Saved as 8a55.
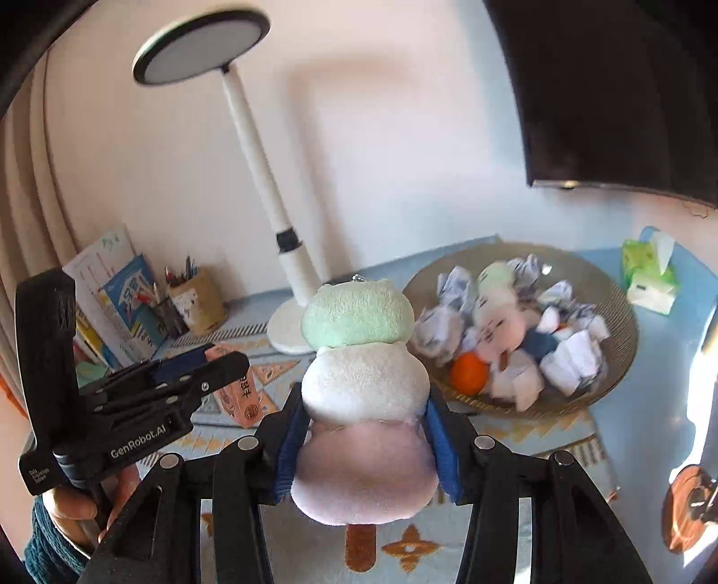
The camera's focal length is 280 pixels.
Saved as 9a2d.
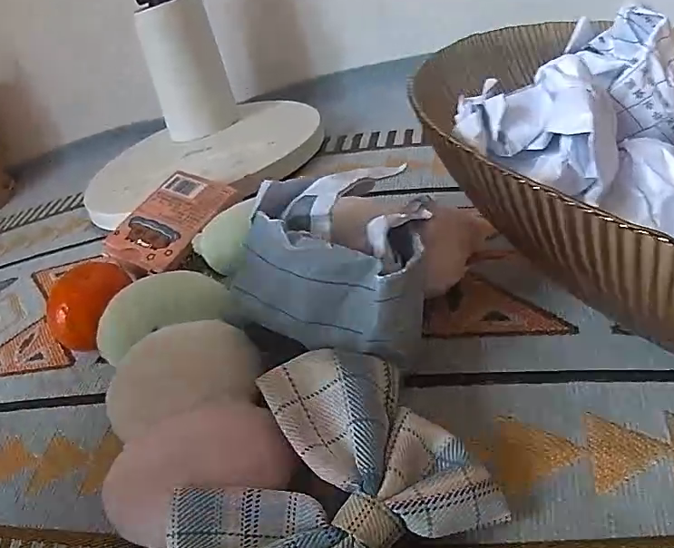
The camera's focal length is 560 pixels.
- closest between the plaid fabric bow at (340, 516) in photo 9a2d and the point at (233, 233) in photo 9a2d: the plaid fabric bow at (340, 516) in photo 9a2d
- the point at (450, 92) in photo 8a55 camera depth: 29.0 cm
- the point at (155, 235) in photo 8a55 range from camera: 46.4 cm
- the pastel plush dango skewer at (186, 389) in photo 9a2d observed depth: 15.3 cm
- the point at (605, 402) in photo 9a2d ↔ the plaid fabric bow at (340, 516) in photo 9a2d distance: 8.9 cm
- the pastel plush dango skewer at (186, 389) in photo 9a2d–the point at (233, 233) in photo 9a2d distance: 8.4 cm
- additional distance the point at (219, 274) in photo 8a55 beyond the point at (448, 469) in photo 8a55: 44.3 cm
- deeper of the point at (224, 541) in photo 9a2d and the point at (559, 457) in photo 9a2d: the point at (559, 457) in photo 9a2d
